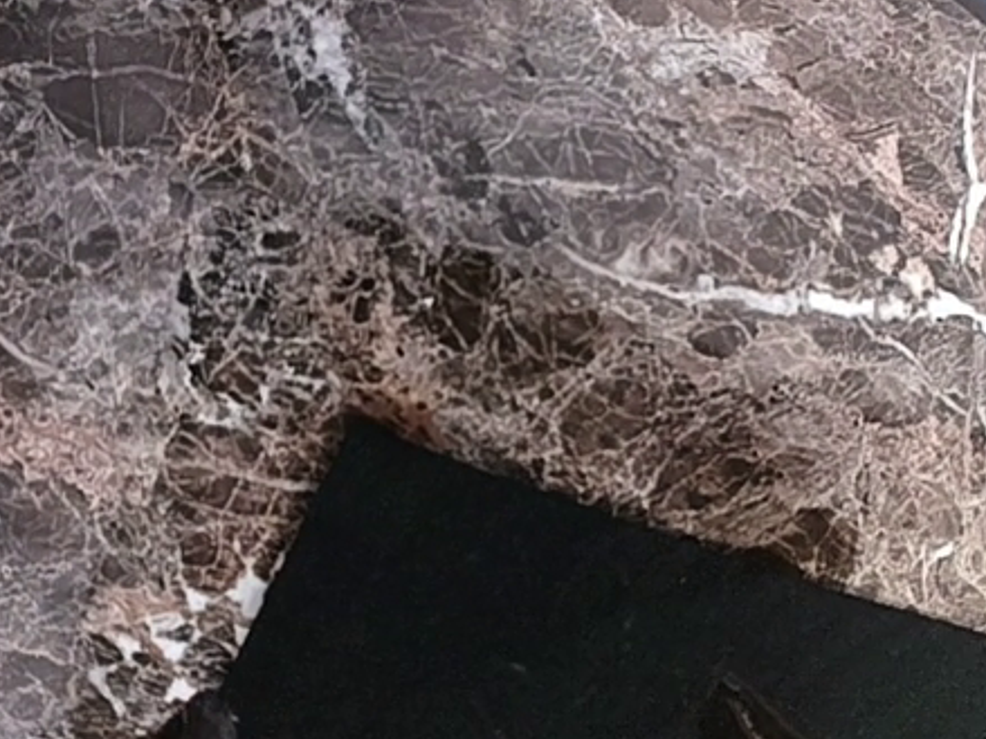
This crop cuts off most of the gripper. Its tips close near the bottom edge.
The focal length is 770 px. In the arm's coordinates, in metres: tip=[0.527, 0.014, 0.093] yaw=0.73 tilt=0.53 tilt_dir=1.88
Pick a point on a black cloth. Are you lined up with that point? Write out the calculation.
Black cloth: at (479, 665)
Spot straight below the gripper: (394, 587)
Error right in the picture: about 0.019 m
Error up in the picture: about -0.021 m
Picture right, in the arm's axes = (cos(yaw), sin(yaw)) = (cos(0.73), sin(0.73)) = (0.745, 0.667)
Picture up, in the arm's axes = (-sin(yaw), cos(yaw)) = (-0.667, 0.745)
Move = error right * picture right + error up * picture up = 0.019 * (0.745, 0.667) + (-0.021) * (-0.667, 0.745) = (0.028, -0.003) m
Goal = tip + move = (0.527, 0.014) + (0.028, -0.003) = (0.555, 0.011) m
Length of the move = sqrt(0.028^2 + (-0.003)^2) = 0.028 m
Lined up (within 0.02 m)? 0.028 >= 0.02, so no
